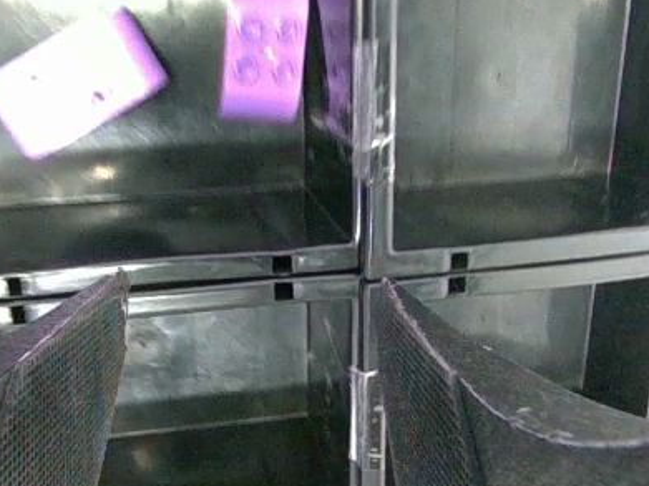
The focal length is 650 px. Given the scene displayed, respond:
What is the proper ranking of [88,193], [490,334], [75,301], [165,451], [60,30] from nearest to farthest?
[75,301] < [60,30] < [88,193] < [165,451] < [490,334]

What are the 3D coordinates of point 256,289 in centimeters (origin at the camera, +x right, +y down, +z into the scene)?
(-2.4, 1.6, 22.4)

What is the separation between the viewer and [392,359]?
0.129m

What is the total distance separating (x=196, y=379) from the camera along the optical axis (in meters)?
0.315

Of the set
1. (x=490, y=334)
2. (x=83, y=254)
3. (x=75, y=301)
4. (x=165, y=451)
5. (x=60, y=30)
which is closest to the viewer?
(x=75, y=301)

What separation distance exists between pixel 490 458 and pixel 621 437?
13mm

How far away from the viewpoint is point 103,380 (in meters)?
0.128

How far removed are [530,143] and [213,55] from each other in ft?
0.506

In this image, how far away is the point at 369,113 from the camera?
20.9cm

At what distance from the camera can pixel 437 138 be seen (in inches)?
11.84

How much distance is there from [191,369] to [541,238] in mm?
171

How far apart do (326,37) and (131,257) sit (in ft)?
0.353

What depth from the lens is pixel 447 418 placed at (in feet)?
0.295

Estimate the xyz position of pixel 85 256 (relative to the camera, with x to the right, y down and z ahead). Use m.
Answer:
(-0.082, 0.005, 0.217)

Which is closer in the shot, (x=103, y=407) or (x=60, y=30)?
(x=103, y=407)

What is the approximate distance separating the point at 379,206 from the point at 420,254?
0.024 metres

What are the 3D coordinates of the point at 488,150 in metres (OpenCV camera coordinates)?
(0.077, -0.044, 0.309)

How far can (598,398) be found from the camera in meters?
0.359

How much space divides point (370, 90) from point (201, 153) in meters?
0.100

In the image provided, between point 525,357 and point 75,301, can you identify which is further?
point 525,357

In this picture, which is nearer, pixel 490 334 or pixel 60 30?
pixel 60 30

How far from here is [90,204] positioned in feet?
0.888

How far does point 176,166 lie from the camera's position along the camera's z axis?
279mm
